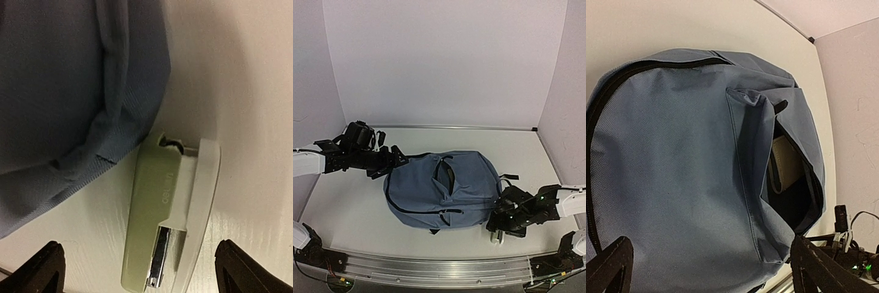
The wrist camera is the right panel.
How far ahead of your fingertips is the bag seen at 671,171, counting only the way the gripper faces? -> 94 mm
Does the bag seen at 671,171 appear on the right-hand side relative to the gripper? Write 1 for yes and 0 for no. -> 0
